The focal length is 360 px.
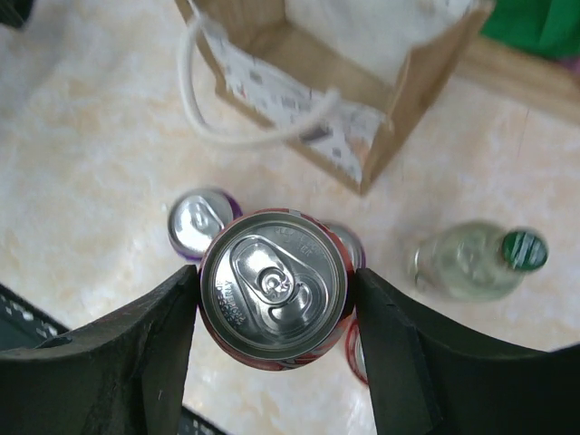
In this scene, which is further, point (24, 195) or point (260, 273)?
point (24, 195)

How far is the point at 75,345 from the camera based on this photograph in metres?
0.068

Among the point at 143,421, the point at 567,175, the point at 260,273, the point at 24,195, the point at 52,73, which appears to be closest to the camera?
the point at 143,421

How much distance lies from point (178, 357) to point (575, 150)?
47.0 centimetres

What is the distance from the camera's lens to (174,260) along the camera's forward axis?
0.392 metres

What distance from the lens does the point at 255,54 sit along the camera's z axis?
421mm

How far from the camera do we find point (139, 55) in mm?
450

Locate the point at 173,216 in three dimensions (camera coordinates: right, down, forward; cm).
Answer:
(-9.4, -0.4, 28.8)

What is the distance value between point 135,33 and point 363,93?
0.306 m

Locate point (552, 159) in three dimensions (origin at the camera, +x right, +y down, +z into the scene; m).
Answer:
(0.293, -0.068, 0.392)

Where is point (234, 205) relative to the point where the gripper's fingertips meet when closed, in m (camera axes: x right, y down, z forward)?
(-0.042, -0.033, 0.144)

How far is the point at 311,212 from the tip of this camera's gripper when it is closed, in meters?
0.250

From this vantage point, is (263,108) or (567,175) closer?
(263,108)

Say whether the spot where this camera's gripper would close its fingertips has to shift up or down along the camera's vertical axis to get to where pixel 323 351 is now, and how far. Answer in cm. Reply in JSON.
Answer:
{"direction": "down", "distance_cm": 2.8}

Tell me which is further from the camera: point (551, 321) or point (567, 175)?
point (567, 175)

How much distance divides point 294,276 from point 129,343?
0.221 feet

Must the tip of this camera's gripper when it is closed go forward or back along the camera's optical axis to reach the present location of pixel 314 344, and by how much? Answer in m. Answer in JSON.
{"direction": "back", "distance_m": 0.020}

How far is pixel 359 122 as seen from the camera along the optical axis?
0.275 metres

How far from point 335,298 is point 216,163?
0.316m

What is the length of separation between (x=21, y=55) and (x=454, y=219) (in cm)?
57.8

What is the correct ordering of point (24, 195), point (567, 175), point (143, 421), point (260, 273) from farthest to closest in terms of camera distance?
point (24, 195)
point (567, 175)
point (260, 273)
point (143, 421)

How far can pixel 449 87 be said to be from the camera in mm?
417

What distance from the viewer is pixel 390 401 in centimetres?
9.8

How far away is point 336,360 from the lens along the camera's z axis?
362mm

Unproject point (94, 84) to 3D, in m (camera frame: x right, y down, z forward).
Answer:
(-0.247, -0.172, 0.445)

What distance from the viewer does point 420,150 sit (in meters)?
0.403

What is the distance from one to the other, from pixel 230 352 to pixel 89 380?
0.249 feet
